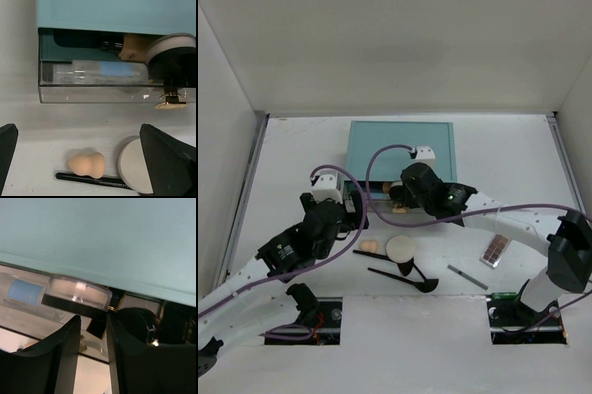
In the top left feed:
**Side offset from my fingertips to the gold knob at <169, 104> in cm? Tell me briefly.**
Maybe 10.3 centimetres right.

**For this image, determine the depth of the gold knob at <169, 104>. (in cm) Tell me briefly.**
It's 25.5 centimetres away.

